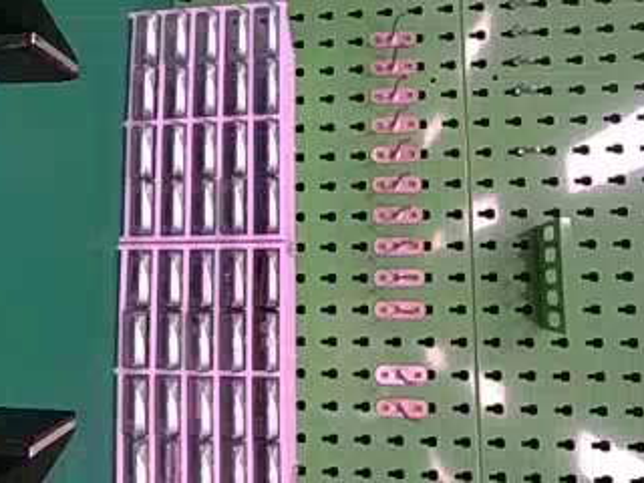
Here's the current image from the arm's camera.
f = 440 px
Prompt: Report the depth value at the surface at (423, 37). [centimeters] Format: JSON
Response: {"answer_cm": 73.7}

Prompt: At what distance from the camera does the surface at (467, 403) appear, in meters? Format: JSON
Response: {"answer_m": 0.670}

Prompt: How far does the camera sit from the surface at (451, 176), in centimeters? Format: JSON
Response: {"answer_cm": 71.0}

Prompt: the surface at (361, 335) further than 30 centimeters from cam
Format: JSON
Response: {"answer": true}

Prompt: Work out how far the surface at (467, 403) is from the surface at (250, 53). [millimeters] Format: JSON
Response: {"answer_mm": 597}

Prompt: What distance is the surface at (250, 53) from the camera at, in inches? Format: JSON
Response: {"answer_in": 22.8}

